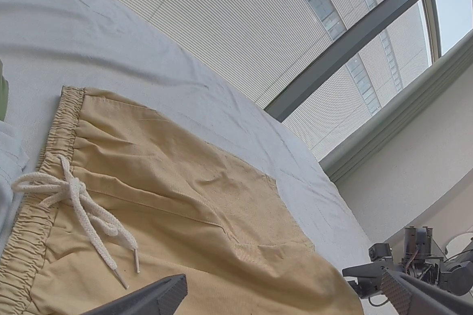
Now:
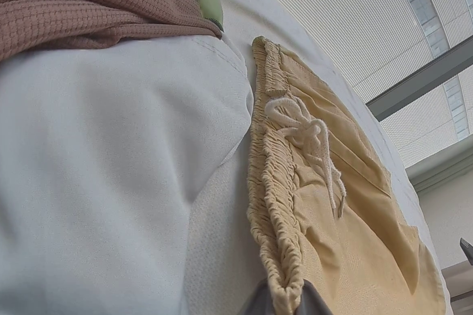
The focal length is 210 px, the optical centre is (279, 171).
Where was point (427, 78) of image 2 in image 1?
[321, 69]
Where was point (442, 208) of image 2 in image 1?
[364, 190]
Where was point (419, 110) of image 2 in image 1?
[321, 102]
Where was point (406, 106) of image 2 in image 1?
[306, 101]
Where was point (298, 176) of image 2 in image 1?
[50, 250]
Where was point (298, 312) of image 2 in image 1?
moved
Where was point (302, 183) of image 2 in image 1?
[57, 256]
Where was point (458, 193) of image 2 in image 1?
[379, 169]
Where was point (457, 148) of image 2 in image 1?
[367, 128]
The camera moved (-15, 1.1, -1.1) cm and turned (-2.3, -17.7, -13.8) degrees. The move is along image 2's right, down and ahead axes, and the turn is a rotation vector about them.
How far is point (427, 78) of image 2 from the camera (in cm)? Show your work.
In image 1: (321, 69)
Lens distortion: too large to triangulate
Estimated depth ≈ 113.7 cm
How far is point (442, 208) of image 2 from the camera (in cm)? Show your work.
In image 1: (364, 190)
Lens distortion: too large to triangulate
Estimated depth ≈ 172.9 cm
